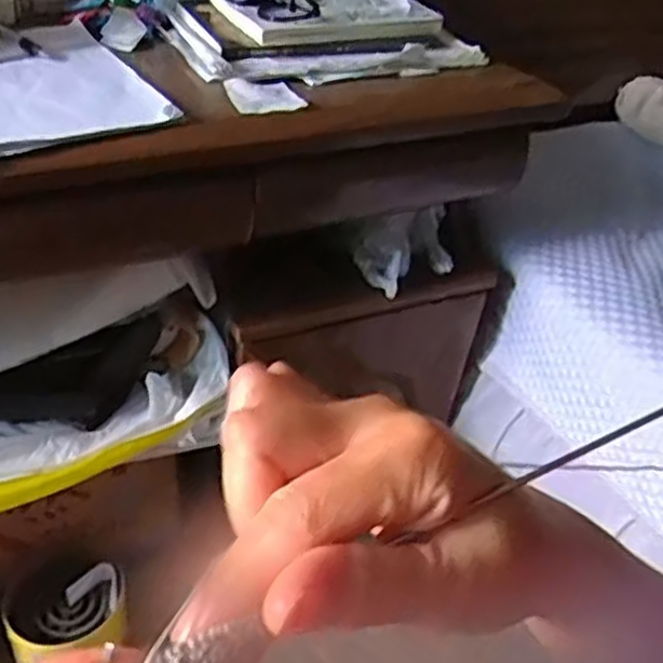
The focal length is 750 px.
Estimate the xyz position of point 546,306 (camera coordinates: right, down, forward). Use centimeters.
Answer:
(23.2, -2.9, 83.9)

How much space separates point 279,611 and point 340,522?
30mm

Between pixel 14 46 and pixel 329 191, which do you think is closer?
pixel 14 46

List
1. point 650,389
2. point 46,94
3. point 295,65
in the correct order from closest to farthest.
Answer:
point 46,94 < point 295,65 < point 650,389

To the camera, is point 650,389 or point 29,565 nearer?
point 650,389

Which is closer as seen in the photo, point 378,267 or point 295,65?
point 295,65

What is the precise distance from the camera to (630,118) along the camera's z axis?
1188mm

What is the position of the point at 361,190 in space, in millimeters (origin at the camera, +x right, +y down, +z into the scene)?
(31, -150, 797)

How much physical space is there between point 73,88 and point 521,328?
1.786ft

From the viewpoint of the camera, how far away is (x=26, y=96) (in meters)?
0.599

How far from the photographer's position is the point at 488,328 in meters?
0.914

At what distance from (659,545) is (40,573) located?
68.8 centimetres

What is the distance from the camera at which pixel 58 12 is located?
80.9 centimetres

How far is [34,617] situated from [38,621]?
25 millimetres

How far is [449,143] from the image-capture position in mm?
724

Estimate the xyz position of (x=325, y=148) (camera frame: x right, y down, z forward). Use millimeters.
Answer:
(-5, -165, 673)

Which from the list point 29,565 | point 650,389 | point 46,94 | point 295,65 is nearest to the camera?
point 46,94

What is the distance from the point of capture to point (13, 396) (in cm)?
73.6

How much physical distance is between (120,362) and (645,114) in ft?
2.875

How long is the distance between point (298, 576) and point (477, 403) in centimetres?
80.7

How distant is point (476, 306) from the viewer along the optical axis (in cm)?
88.2

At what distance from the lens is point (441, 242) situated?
860 mm

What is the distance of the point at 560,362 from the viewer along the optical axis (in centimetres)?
82.6
